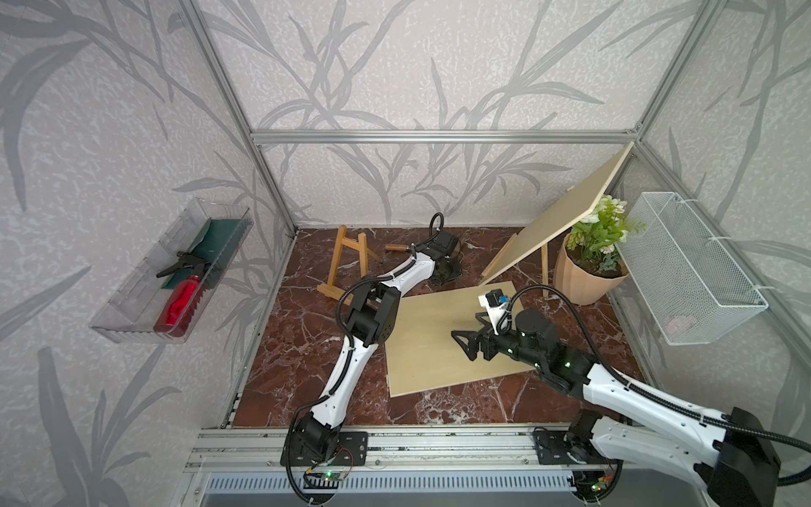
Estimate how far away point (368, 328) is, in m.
0.65
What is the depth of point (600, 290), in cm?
92.0
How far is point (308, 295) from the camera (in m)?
1.03
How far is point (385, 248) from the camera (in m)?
1.15
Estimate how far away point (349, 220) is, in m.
1.25
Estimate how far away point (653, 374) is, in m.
0.92
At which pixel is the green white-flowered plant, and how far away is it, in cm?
(599, 235), 84.0 cm
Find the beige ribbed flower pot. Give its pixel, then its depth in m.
(582, 275), 0.869 m
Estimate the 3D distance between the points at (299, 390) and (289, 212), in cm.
66.1
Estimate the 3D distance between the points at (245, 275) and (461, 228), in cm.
77.2
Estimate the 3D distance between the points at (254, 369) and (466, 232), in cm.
83.2
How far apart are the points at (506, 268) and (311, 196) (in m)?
0.76
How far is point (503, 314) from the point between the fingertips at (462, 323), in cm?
13.1
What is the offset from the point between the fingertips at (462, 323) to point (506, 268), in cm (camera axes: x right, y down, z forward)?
12.5, -13.1, 7.0
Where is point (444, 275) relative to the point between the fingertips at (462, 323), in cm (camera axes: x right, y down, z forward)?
-3.2, -10.4, 18.4
